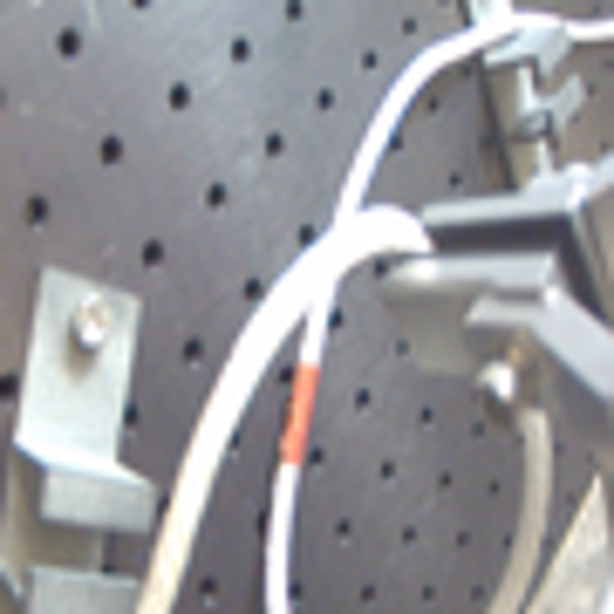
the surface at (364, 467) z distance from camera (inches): 9.7
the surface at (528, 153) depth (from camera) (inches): 11.8
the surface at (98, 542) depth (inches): 7.0
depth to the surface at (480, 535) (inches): 11.5
